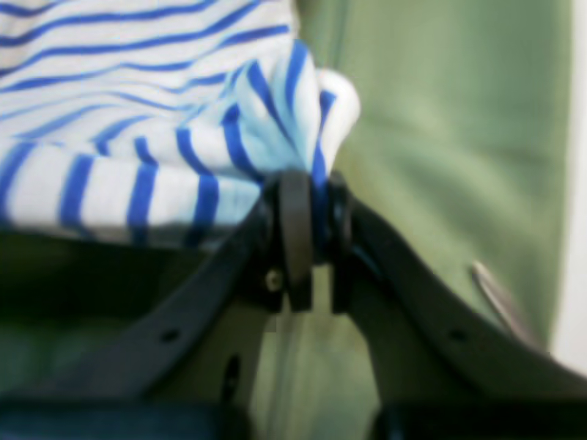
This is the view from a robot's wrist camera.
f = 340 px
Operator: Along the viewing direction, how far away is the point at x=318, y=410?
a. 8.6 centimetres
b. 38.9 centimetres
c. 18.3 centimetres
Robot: c
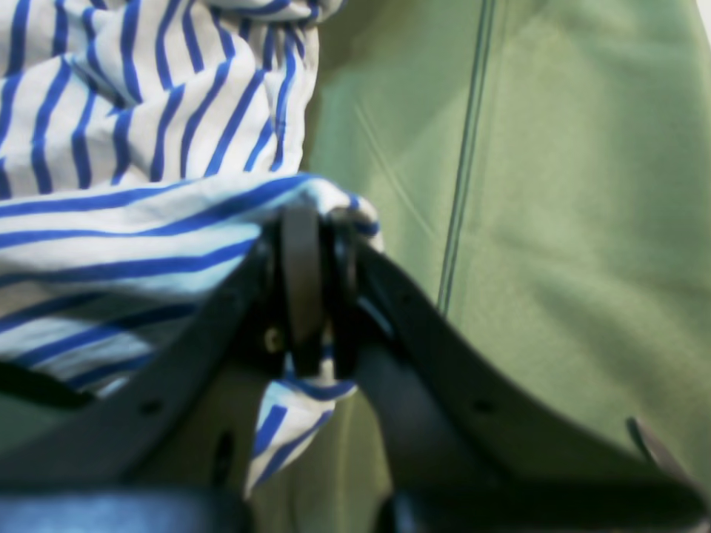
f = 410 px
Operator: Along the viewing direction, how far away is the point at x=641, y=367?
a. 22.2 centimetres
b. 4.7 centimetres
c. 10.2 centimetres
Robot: a
